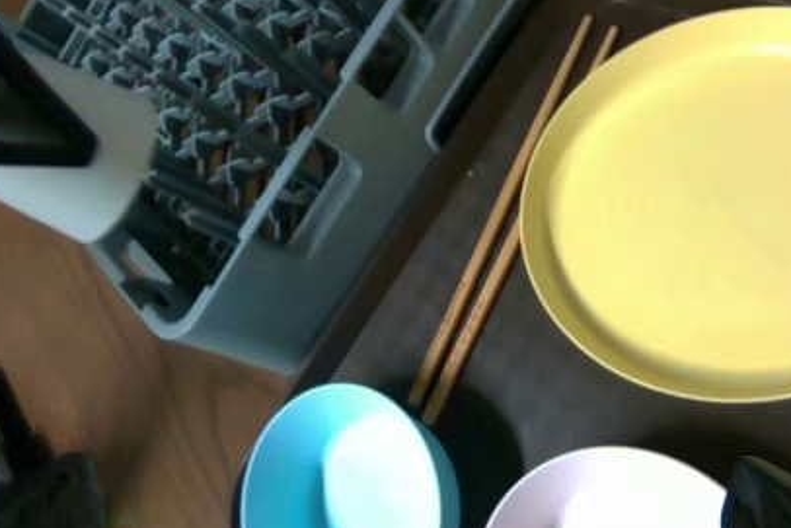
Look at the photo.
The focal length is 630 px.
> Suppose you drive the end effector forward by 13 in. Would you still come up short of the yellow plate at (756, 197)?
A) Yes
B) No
B) No
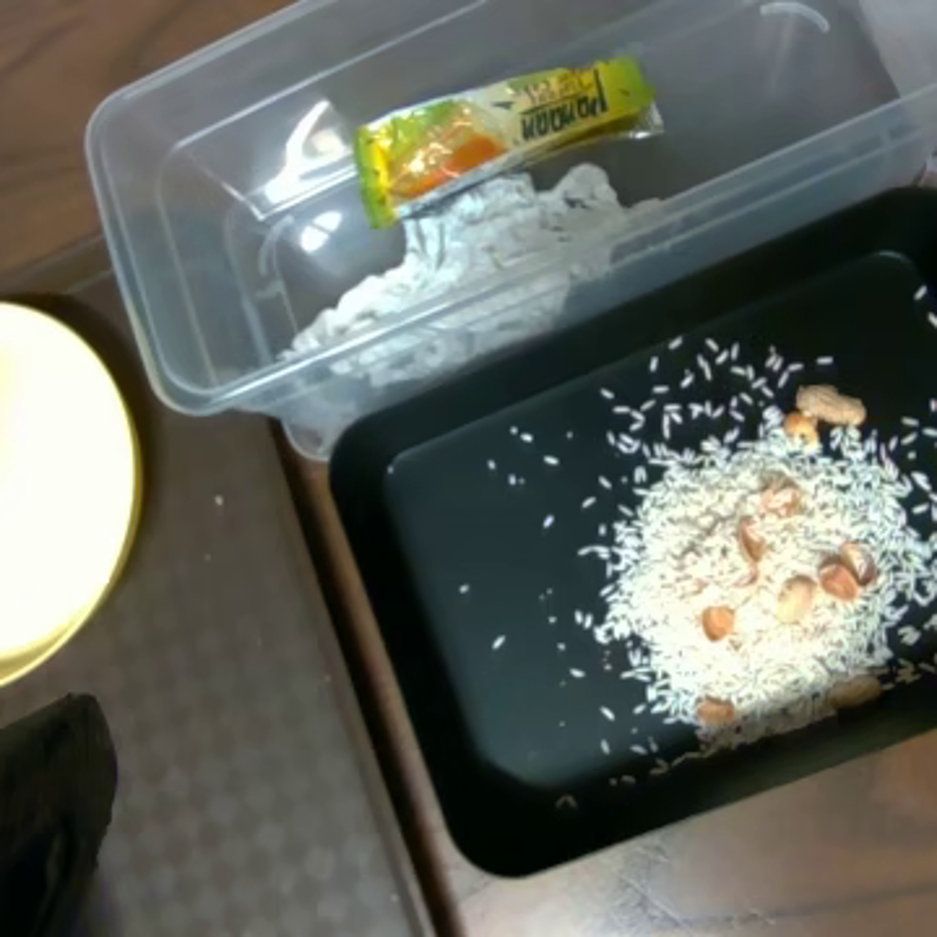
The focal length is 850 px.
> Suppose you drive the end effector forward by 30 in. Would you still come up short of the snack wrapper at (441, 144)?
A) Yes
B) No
B) No
